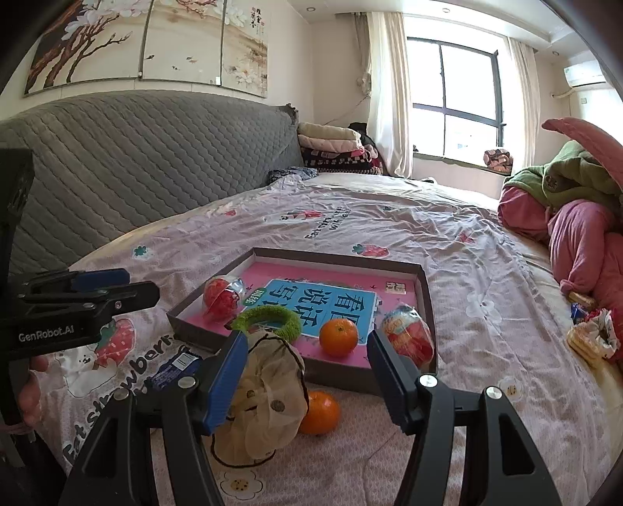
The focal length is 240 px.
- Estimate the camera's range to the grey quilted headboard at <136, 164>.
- Close to 61.2 cm.
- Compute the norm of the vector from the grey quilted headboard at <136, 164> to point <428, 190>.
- I'd say 141.9 cm.
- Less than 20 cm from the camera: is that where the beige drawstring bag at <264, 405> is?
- Yes
